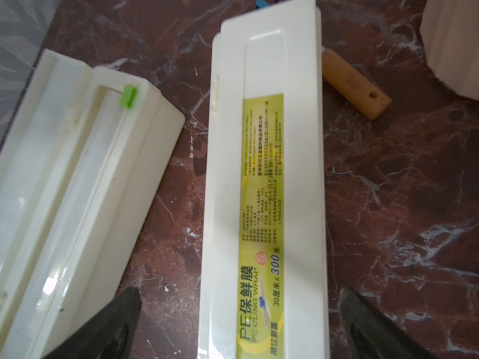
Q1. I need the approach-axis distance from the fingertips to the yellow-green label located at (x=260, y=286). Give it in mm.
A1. 25mm

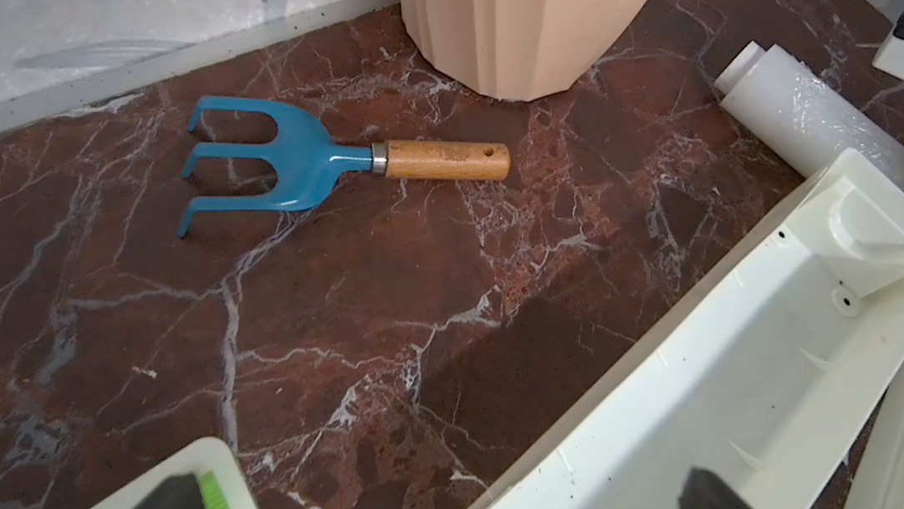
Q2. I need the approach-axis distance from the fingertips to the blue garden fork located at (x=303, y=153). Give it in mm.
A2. 237mm

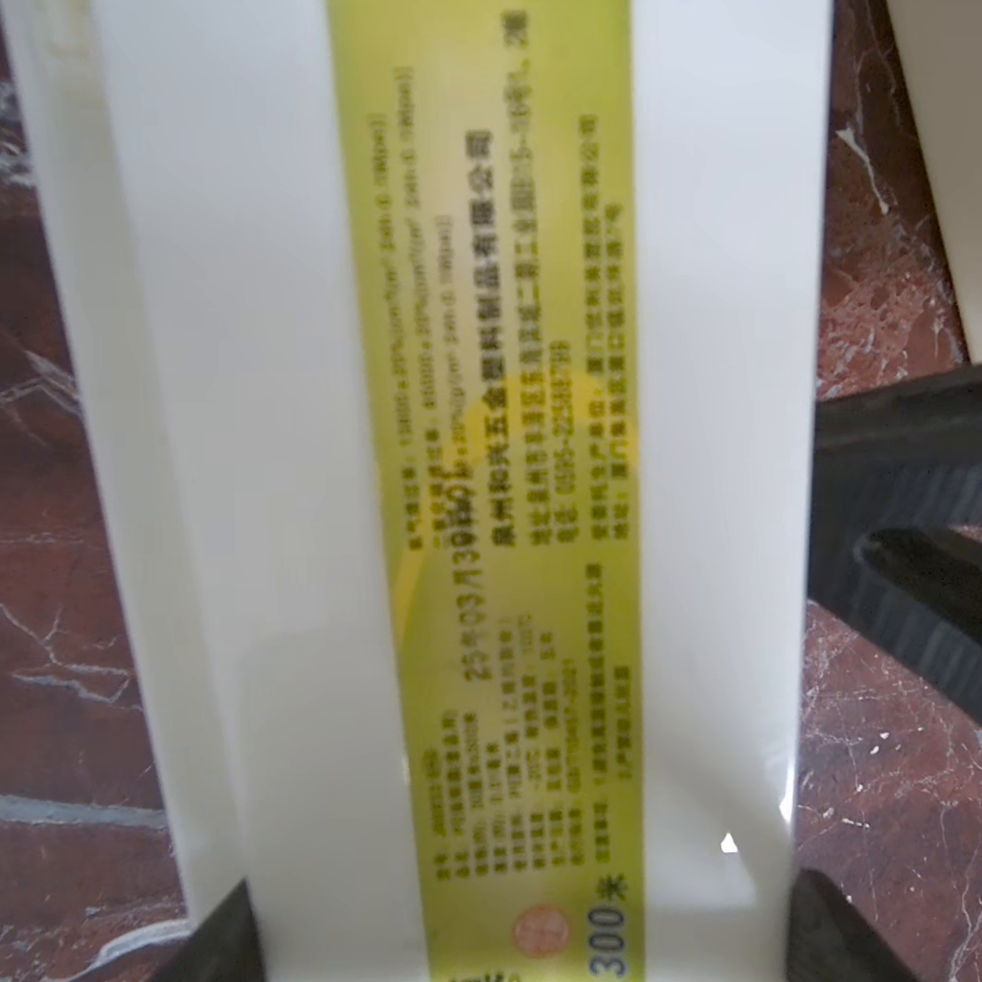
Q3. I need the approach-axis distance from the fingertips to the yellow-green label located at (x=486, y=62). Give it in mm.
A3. 15mm

